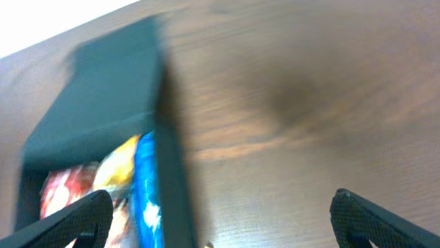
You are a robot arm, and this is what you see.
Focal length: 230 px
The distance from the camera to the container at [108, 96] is 0.322 m.
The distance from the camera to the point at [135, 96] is 0.304 m.
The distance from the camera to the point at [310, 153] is 0.301 m.
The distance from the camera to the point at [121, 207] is 0.263 m.
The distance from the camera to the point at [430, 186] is 0.261 m.
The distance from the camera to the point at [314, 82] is 0.331 m.
